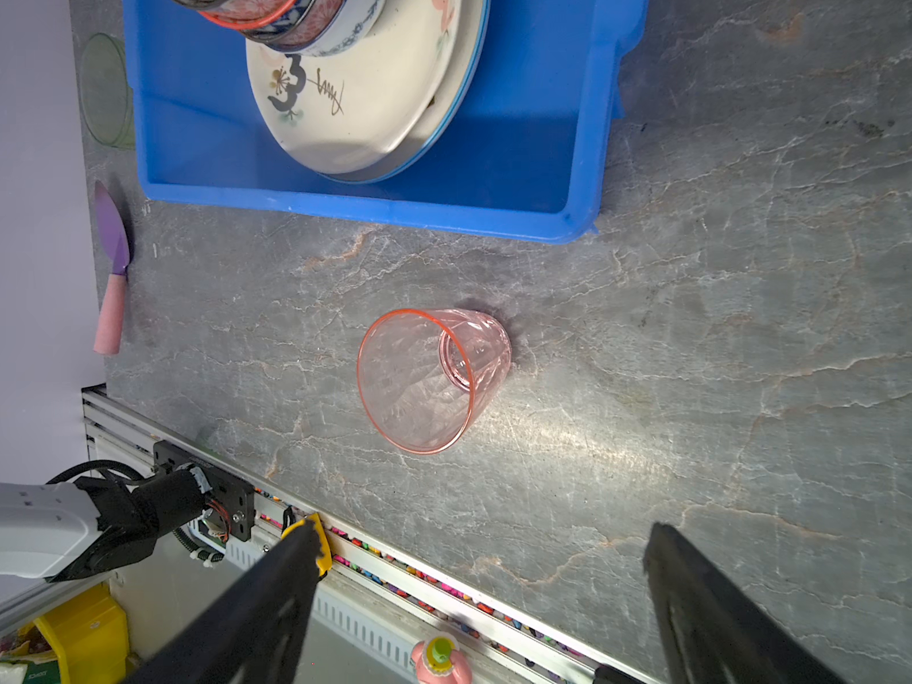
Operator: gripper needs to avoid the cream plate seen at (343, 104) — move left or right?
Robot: right
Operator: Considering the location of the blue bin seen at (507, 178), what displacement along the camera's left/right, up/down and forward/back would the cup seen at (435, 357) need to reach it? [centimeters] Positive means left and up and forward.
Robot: -6, +12, -5
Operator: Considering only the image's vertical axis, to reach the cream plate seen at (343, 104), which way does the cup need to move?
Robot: up
